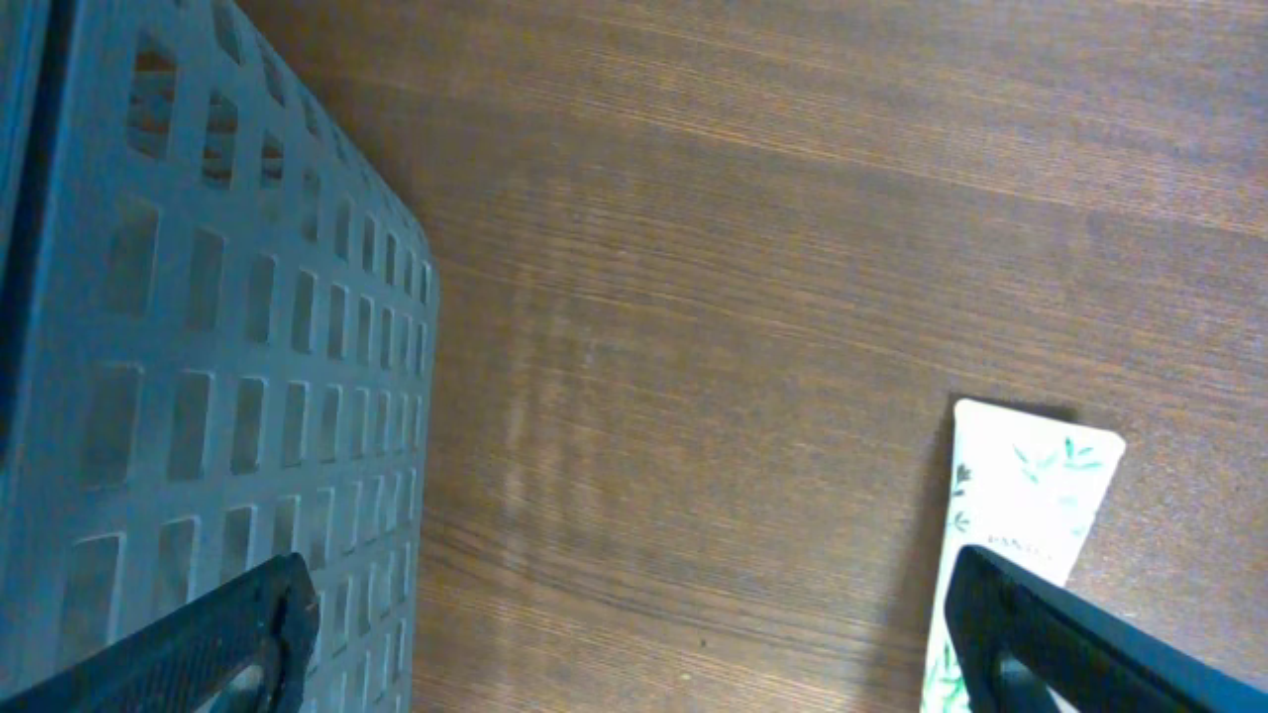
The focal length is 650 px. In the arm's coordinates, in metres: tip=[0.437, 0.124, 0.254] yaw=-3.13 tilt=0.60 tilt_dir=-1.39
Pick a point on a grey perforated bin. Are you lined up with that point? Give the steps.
Grey perforated bin: pixel (222, 288)
Spot straight below the gripper: (686, 483)
Gap right in the picture: about -0.114 m
Gap up in the picture: about 0.059 m
Picture right, in the arm's axes = (cos(yaw), sin(yaw)) = (cos(-3.13), sin(-3.13)) = (-1.000, -0.012)
Picture up, in the arm's axes = (-sin(yaw), cos(yaw)) = (0.012, -1.000)
Move = gap right * picture right + gap up * picture up = -0.114 * (-1.000, -0.012) + 0.059 * (0.012, -1.000) = (0.115, -0.058) m
Goal = tip + move = (0.437, 0.124) + (0.115, -0.058) = (0.552, 0.066) m
Distance to move = sqrt(0.115^2 + (-0.058)^2) = 0.129 m
Lined up (within 0.02 m)? 0.129 >= 0.02, so no
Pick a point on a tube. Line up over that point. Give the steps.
Tube: pixel (1033, 464)
Spot straight below the gripper: (686, 483)
Gap right in the picture: about 0.179 m
Gap up in the picture: about 0.013 m
Picture right, in the arm's axes = (cos(yaw), sin(yaw)) = (cos(-3.13), sin(-3.13)) = (-1.000, -0.012)
Picture up, in the arm's axes = (-sin(yaw), cos(yaw)) = (0.012, -1.000)
Move = gap right * picture right + gap up * picture up = 0.179 * (-1.000, -0.012) + 0.013 * (0.012, -1.000) = (-0.179, -0.015) m
Goal = tip + move = (0.437, 0.124) + (-0.179, -0.015) = (0.258, 0.109) m
Distance to move = sqrt((-0.179)^2 + (-0.015)^2) = 0.180 m
Lined up already (within 0.02 m)? 0.180 >= 0.02, so no
